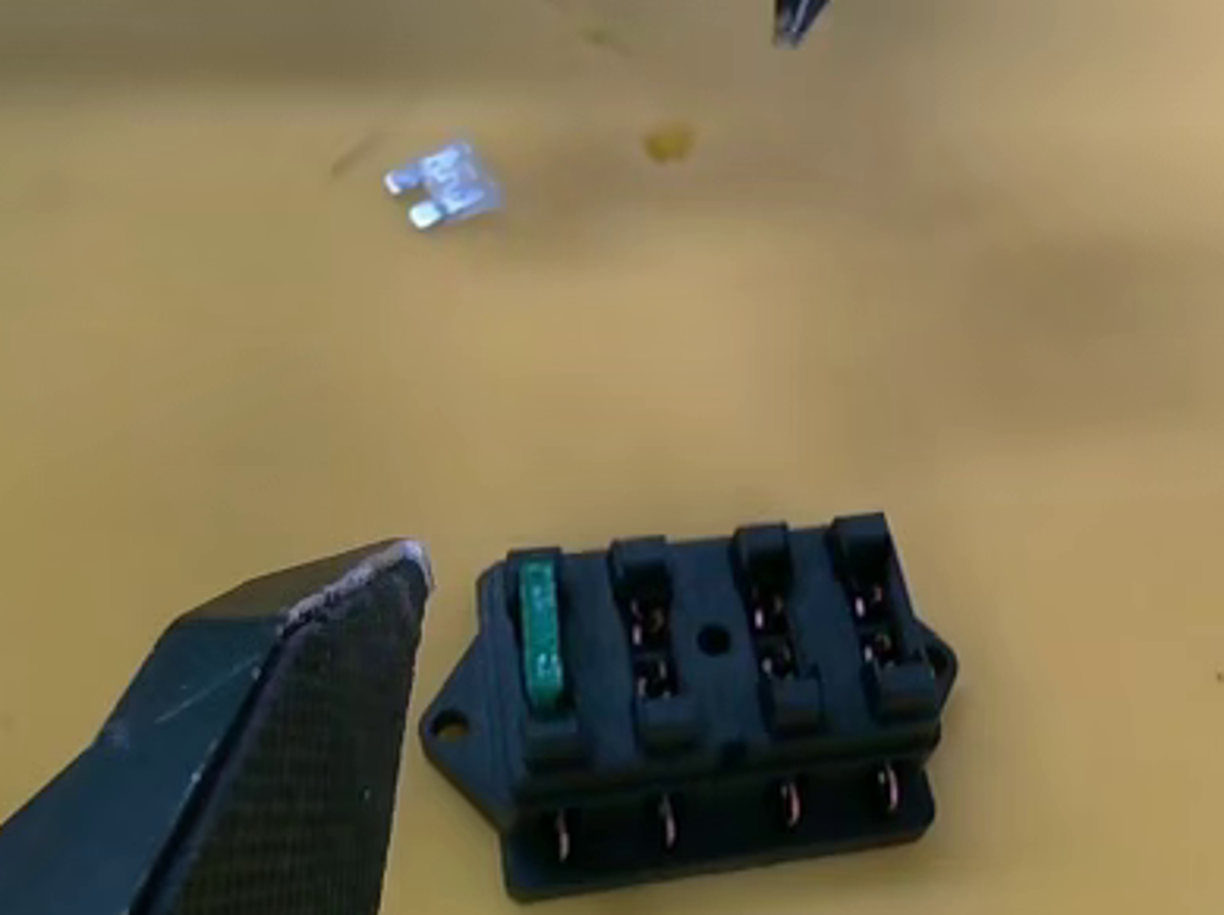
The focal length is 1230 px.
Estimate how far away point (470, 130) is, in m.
0.248
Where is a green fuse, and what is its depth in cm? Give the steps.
Pixel: (542, 630)
Opposite edges: (536, 558), (546, 709)
Span in the image = sqrt((546 - 536)**2 + (709 - 558)**2) = 151 px
Physical span ~ 2.1 cm
Depth = focal length * physical span / span in the image = 1230 * 2.1 / 151 = 17.1 cm
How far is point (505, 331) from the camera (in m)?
0.222
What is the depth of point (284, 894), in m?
0.071
